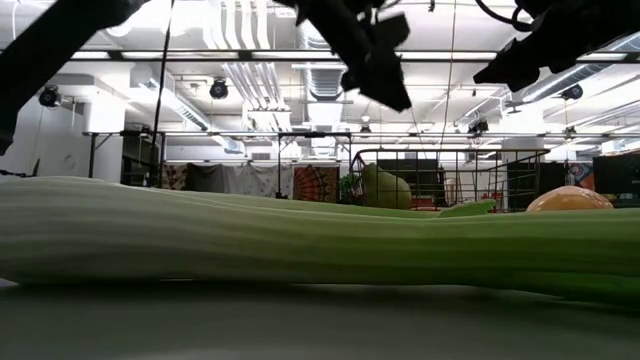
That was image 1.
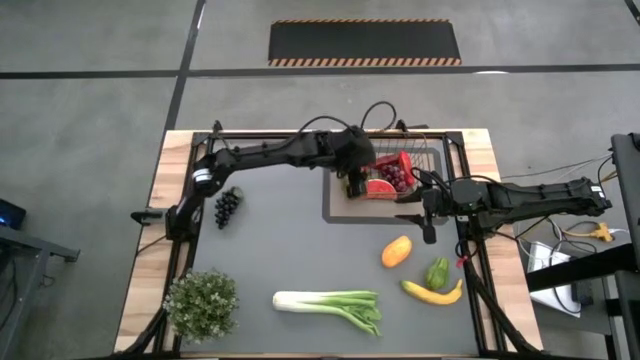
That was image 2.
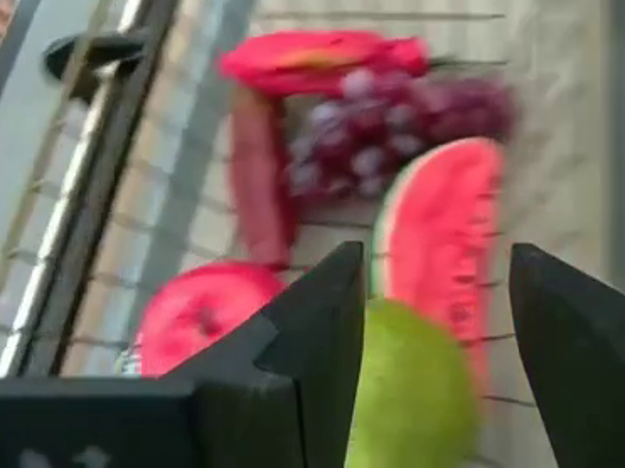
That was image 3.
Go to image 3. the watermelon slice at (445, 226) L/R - Right
